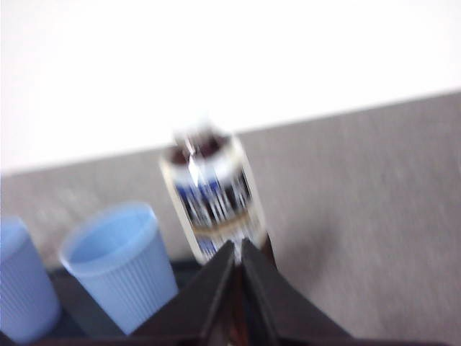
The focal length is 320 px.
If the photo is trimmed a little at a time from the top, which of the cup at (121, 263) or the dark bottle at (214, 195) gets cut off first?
The dark bottle.
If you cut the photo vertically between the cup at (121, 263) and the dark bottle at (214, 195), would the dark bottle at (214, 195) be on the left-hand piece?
No.
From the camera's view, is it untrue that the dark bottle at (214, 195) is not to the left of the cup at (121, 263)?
No.
